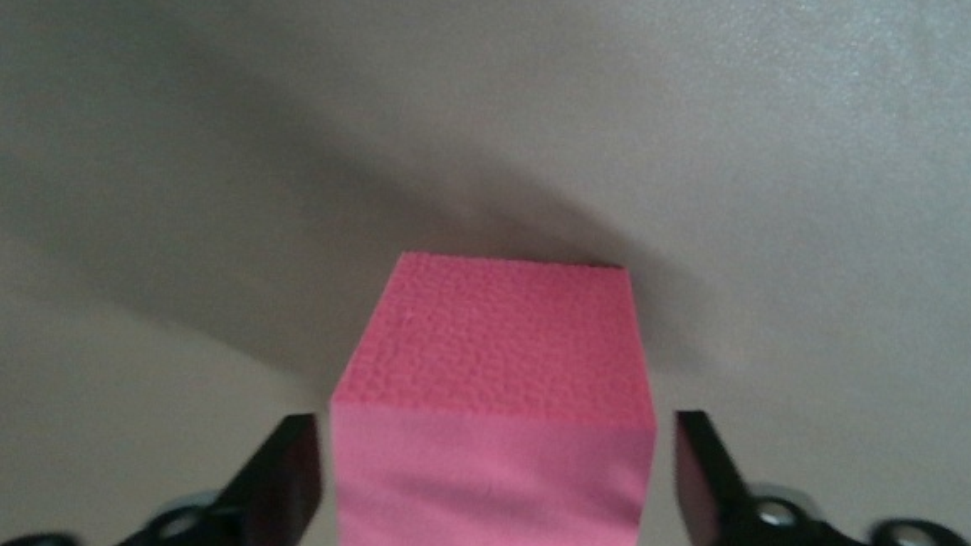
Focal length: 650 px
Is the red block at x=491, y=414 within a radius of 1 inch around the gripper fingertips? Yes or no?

No.

